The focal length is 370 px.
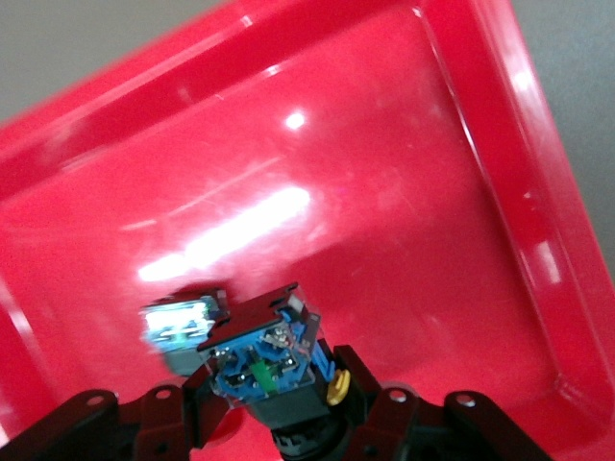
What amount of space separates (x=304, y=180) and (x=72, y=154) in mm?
129

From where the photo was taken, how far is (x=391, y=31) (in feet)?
0.589

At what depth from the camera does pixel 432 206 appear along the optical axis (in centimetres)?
18.9

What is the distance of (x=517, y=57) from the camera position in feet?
0.489

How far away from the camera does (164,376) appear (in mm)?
222

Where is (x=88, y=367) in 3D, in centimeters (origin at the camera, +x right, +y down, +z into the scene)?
(-13.6, 8.2, 22.7)

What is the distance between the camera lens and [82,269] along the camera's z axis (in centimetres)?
21.8

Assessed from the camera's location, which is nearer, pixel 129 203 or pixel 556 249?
pixel 556 249

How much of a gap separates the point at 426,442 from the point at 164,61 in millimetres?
183

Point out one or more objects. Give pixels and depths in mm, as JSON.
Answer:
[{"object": "red tray floor", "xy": [384, 192], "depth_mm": 191}, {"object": "button", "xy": [274, 360], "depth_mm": 119}]

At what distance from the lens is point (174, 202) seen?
0.673 ft

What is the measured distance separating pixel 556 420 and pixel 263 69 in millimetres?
231

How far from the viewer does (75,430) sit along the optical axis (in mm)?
95

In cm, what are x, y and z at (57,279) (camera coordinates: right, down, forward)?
(-15.2, 2.7, 22.1)

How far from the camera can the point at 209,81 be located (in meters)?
0.187

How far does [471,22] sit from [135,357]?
0.247 meters

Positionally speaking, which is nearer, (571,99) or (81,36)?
(571,99)

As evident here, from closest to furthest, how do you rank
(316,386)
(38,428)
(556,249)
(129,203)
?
(38,428)
(316,386)
(556,249)
(129,203)
